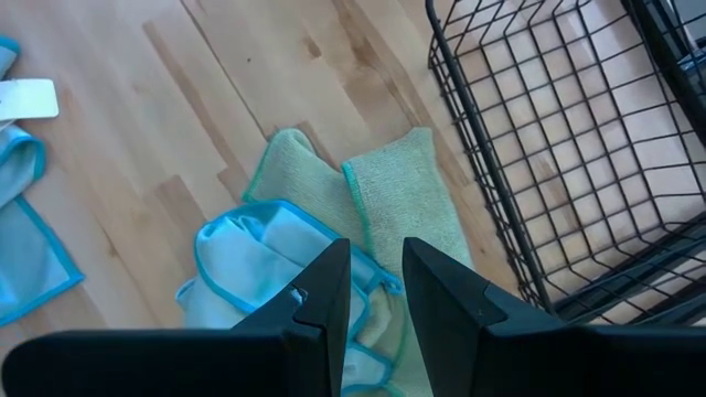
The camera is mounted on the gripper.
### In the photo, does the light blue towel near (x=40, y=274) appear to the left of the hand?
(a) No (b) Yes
(b)

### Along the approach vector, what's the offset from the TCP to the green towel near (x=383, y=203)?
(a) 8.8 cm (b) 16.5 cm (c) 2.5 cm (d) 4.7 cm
(b)

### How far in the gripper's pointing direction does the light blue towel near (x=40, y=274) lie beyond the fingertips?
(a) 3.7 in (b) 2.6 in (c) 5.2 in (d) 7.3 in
(d)

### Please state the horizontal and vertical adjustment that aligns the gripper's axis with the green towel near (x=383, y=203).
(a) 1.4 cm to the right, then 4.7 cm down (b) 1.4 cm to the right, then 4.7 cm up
(a)

